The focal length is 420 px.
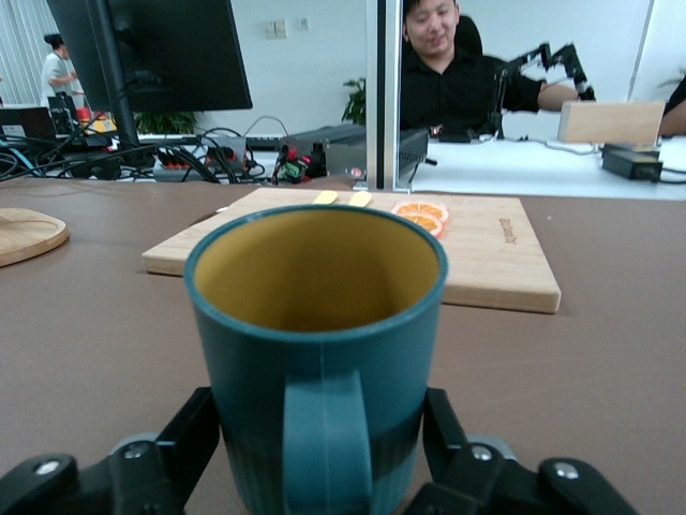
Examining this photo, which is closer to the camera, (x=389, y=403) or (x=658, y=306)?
(x=389, y=403)

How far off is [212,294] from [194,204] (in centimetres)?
45.1

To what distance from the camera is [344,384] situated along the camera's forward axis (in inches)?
3.95

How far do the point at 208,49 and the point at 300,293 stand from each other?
2.295 ft

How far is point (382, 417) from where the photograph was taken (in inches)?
4.61

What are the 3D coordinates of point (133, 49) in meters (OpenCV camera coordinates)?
(-0.395, -0.393, 0.763)

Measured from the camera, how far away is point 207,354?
11.9 cm

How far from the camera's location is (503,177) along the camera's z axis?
702 mm

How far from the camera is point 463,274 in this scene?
30.3 centimetres

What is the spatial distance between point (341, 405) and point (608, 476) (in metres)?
0.13

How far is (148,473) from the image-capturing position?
0.10 metres

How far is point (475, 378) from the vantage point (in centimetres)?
22.0

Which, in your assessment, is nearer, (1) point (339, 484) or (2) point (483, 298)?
(1) point (339, 484)

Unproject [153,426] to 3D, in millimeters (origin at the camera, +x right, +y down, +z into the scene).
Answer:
(-91, 77, 194)

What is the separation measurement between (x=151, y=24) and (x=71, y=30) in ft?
0.55

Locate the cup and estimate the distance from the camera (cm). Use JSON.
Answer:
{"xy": [321, 310], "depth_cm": 18.8}

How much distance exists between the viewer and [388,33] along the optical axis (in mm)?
492

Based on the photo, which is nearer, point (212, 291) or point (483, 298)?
point (212, 291)
